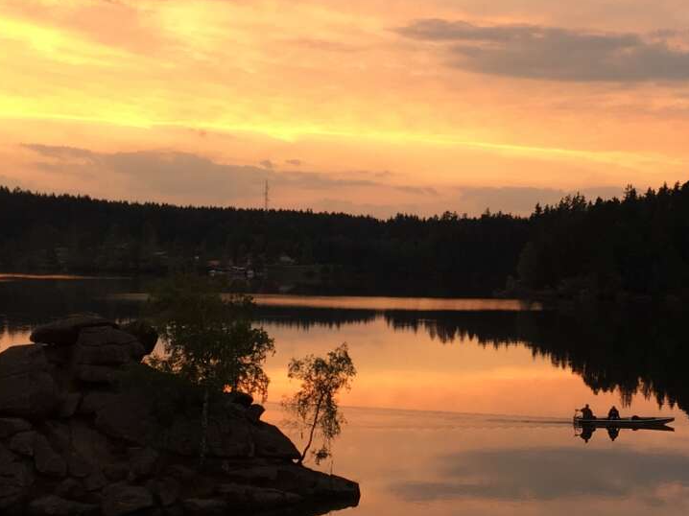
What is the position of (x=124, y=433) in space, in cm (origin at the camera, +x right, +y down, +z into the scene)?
(-984, 788, 5478)

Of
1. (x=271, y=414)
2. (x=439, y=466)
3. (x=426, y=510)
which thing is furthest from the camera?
(x=271, y=414)

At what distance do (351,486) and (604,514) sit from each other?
38.8ft

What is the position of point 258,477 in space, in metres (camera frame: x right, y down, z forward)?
(-3.88, 10.07, 55.31)

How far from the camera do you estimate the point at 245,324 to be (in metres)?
55.8

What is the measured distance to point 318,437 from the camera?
227 feet

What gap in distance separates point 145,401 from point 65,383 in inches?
151

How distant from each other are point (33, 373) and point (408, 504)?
58.7ft

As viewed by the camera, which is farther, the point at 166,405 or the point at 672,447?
the point at 672,447

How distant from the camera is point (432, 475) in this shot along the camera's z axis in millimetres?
60634

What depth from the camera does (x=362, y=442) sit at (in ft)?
226

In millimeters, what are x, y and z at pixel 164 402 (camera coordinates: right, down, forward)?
(-8064, 6527, 54770)

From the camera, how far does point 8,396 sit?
54.0 metres

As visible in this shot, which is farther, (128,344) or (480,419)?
(480,419)

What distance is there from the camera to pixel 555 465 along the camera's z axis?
6415cm

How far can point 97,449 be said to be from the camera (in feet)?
178

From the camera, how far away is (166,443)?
181 feet

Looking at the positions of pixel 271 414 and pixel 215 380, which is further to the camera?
pixel 271 414

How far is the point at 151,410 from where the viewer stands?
182 feet

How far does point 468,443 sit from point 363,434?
6372 mm

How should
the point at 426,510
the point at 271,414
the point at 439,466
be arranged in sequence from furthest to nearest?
the point at 271,414
the point at 439,466
the point at 426,510

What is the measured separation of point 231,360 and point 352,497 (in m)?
8.43

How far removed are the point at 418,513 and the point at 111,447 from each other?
1417 cm
